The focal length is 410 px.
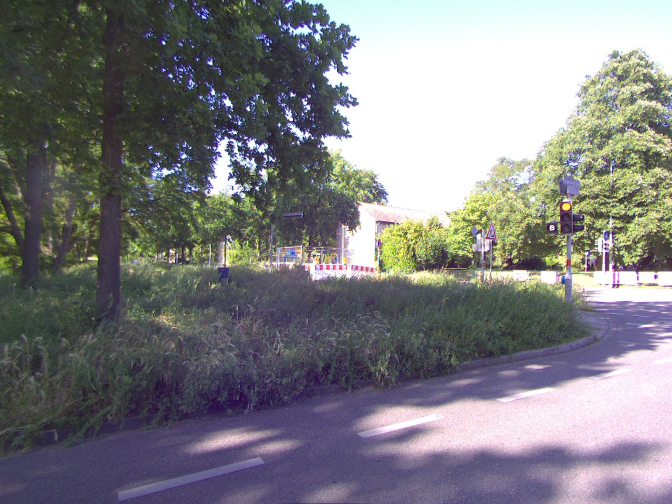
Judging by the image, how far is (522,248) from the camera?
37.8 m

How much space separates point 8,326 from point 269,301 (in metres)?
3.59

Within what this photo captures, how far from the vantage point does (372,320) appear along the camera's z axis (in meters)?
6.87

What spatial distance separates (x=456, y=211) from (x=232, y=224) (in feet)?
70.7

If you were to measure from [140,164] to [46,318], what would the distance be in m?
3.07

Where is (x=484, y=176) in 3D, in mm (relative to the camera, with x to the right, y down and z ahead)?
(19631, -9573, 55053)

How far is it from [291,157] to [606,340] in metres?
7.13

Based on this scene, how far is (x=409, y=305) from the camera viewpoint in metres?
8.44

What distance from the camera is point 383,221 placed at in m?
59.5

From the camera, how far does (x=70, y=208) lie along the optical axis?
26.6 m

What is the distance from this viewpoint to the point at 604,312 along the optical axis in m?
12.7

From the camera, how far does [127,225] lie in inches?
2067

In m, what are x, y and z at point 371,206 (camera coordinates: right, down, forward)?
(5.19, -6.53, 61.59)

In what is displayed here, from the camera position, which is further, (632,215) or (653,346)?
(632,215)

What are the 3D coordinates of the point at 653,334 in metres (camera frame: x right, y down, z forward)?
(6.77, 1.70, 8.91)

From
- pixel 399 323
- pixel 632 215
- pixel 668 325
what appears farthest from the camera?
pixel 632 215

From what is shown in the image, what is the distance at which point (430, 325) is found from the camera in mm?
6566

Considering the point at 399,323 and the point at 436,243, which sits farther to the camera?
the point at 436,243

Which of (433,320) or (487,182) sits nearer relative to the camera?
(433,320)

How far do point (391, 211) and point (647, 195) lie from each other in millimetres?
37491

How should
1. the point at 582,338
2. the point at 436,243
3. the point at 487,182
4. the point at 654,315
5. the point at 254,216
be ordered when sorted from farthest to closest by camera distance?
the point at 487,182
the point at 436,243
the point at 254,216
the point at 654,315
the point at 582,338

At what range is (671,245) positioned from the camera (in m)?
27.0

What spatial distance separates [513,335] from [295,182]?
4.64 m
